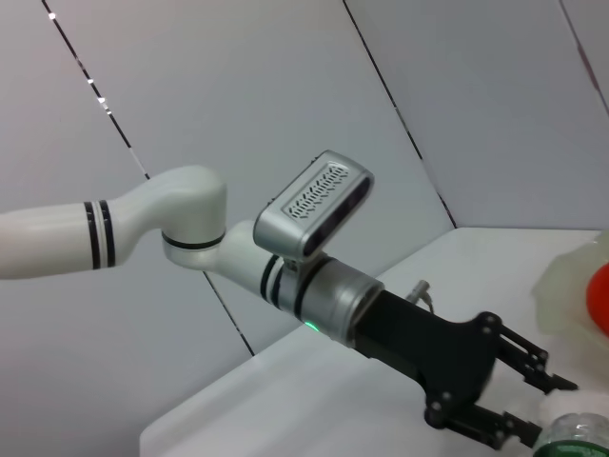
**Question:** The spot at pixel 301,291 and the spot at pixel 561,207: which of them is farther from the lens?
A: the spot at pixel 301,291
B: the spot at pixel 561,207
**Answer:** B

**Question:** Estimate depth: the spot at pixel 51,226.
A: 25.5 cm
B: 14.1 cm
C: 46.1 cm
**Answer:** C

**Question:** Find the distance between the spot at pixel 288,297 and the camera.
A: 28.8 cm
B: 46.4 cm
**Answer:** B

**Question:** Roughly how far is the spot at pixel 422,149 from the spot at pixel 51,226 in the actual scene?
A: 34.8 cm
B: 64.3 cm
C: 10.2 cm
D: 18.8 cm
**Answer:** B

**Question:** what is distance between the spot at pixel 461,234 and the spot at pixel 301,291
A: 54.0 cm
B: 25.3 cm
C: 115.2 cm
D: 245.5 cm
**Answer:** A

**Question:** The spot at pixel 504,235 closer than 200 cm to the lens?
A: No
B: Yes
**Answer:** B

